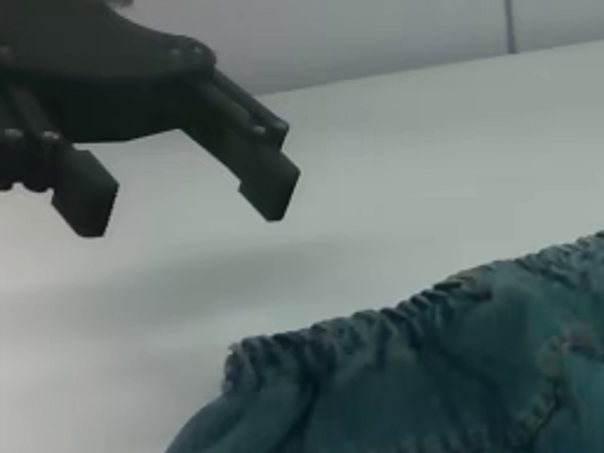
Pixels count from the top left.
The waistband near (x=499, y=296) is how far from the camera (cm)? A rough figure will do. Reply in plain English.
In this image, the depth of the waistband near (x=499, y=296) is roughly 57 cm.
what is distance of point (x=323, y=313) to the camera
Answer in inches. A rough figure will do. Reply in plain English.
In camera coordinates, point (x=323, y=313) has a depth of 24 in.
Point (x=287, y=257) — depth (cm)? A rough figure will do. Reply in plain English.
From the lens, point (x=287, y=257) is about 67 cm away.
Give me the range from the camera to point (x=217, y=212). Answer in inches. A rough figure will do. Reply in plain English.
Point (x=217, y=212) has a depth from the camera of 29 in.
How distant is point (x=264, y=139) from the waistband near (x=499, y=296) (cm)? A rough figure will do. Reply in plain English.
Between the waistband near (x=499, y=296) and point (x=264, y=139), the distance is 12 cm.
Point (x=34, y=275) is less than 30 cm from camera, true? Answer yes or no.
No.
